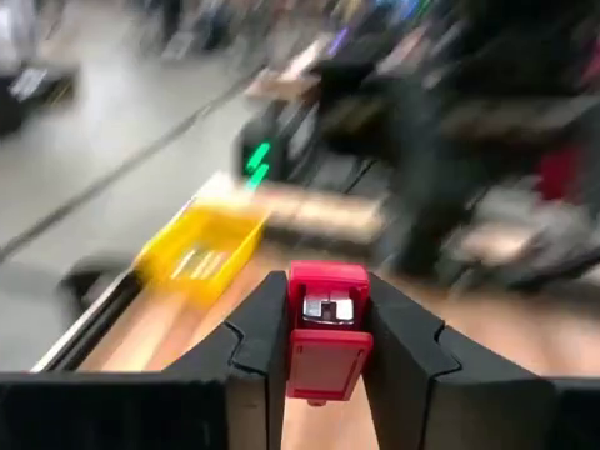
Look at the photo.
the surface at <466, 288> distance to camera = 23 inches.
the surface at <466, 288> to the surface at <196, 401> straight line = 24 inches.
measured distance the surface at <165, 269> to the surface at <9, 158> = 117 inches.
